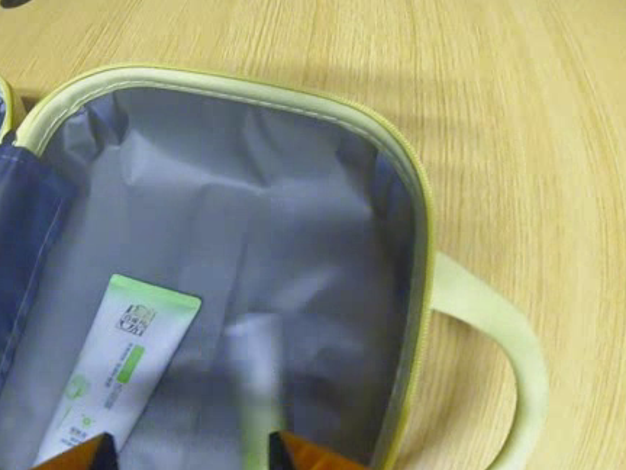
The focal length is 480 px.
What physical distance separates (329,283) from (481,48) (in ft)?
0.888

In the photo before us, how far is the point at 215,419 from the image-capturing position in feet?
0.689

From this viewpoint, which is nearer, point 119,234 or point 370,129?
point 370,129

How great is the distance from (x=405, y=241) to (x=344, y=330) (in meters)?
0.056

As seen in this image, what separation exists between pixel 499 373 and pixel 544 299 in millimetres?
62

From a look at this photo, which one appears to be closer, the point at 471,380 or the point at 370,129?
the point at 370,129

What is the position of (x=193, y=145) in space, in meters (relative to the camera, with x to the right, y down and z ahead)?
(-0.071, -0.062, 0.274)

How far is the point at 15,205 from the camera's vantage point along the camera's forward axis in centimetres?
21.2

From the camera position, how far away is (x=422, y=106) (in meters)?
0.325

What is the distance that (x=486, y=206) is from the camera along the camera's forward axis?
0.298 metres

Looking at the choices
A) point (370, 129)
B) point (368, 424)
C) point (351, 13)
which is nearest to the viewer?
point (368, 424)

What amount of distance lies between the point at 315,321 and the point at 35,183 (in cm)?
17.5

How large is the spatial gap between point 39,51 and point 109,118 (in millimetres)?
188

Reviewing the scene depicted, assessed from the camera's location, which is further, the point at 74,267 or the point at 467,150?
the point at 467,150

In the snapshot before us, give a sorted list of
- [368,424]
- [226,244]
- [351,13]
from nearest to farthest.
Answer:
[368,424]
[226,244]
[351,13]

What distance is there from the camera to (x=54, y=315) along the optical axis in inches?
9.17

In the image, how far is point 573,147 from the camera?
1.048 ft

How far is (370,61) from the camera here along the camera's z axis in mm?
338

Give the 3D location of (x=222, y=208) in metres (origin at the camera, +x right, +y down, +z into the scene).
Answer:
(-0.053, -0.018, 0.269)

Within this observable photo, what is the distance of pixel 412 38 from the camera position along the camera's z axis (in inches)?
13.75

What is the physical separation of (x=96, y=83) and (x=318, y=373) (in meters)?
0.221

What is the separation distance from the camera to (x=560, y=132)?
1.060 ft

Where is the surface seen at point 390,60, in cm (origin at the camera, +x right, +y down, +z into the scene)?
(6.8, -15.1, 34.0)
